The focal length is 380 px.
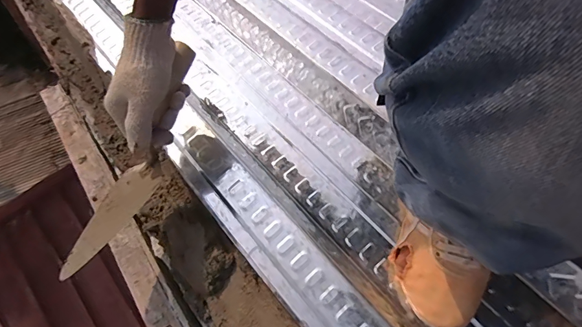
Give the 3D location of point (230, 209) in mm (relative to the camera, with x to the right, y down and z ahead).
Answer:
(-81, 61, 509)

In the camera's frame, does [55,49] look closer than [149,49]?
No

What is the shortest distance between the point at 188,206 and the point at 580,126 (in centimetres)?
49.6

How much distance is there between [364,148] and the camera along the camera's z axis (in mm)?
593

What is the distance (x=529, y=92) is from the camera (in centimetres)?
9.8

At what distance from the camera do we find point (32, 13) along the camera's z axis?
0.799 m

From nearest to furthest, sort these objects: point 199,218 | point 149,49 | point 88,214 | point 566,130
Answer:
point 566,130 → point 149,49 → point 199,218 → point 88,214

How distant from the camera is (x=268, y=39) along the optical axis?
0.682m

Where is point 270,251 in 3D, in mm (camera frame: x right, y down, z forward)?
(-25, 108, 474)

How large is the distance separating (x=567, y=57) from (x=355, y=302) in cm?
39.7

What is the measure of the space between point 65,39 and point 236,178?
485 mm

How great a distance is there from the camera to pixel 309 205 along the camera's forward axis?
54.7 cm

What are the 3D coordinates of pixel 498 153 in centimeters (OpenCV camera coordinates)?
(6.2, -0.3, 11.5)

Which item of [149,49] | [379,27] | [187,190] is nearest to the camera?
[149,49]

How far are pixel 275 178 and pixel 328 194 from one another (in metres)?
0.083

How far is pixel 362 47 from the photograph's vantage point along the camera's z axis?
0.638 m

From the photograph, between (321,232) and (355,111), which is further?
(355,111)

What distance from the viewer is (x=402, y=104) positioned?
165mm

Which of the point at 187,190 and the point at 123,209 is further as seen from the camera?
the point at 187,190

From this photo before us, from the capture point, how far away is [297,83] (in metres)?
0.652

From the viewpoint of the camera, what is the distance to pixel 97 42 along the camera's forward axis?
0.678m

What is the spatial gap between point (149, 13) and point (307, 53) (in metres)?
0.285

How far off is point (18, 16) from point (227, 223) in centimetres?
101.3
